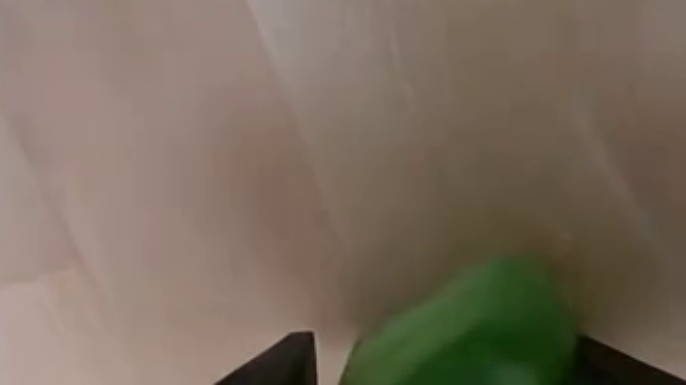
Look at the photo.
Operator: Where along the depth axis is the small green pepper at pixel [453, 376], counting from the camera in millimeters? Just the number.
Robot: 89
Operator: Between the spot at [472, 330] and the spot at [136, 242], which is at greater depth?
Robot: spot at [136, 242]
Operator: How much further from the camera does the spot at [343, 364] appear to be than the spot at [563, 124] in millimeters? Just the number.
Robot: 20
Operator: Depth to the spot at [514, 158], please. Report lengths in millimeters. Just the number.
Robot: 97
Operator: Guess how far the spot at [213, 89] is from the lens. Report lengths in millimeters. Just the number.
Robot: 105
Operator: Looking at this photo, what's the depth of the spot at [85, 93] in millimeters? Just the number.
Robot: 110
Operator: Distance, the small green pepper at pixel [453, 376] to the spot at [514, 158] in millimeters? Just the number.
Robot: 34
